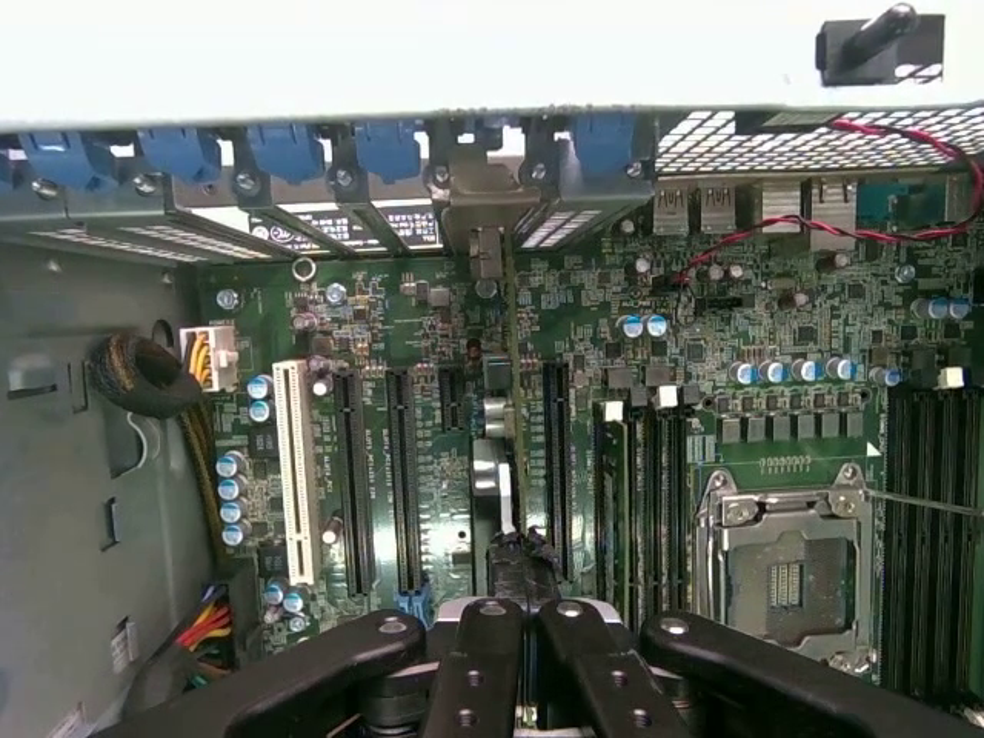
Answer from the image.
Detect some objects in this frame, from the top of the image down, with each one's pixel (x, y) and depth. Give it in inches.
- blue plastic clip: [601, 143]; 4.6 in
- blue plastic clip: [386, 149]; 4.5 in
- blue plastic clip: [294, 154]; 4.5 in
- blue plastic clip: [192, 156]; 4.5 in
- blue plastic clip: [80, 162]; 4.4 in
- black cable bundle: [136, 374]; 6.9 in
- black memory slot: [555, 375]; 9.4 in
- black expansion slot: [451, 380]; 9.4 in
- black memory slot: [398, 383]; 9.3 in
- white PCI slot: [291, 394]; 8.9 in
- blue capacitor: [260, 411]; 9.1 in
- black expansion slot: [934, 435]; 9.8 in
- green motherboard: [674, 443]; 9.6 in
- black memory slot: [352, 451]; 9.4 in
- black memory slot: [680, 515]; 9.7 in
- blue capacitor: [232, 535]; 9.2 in
- blue plastic clip: [417, 603]; 9.4 in

